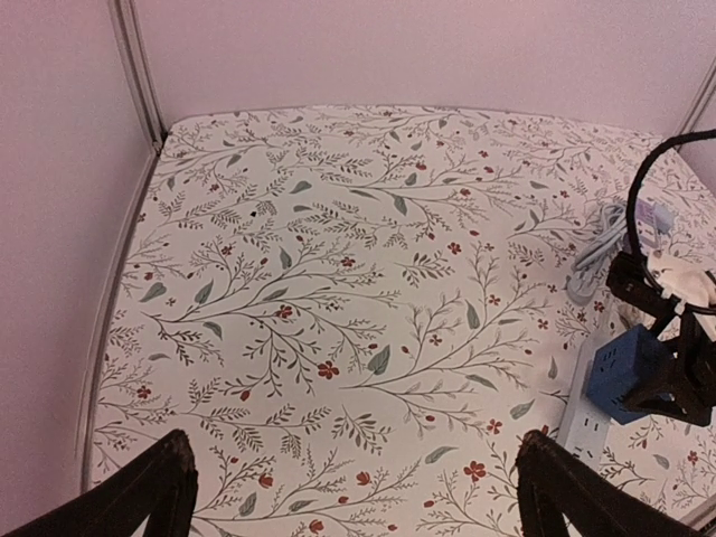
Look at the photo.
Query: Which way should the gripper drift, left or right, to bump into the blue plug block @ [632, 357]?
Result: right
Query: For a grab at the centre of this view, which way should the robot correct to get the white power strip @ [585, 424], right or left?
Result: right
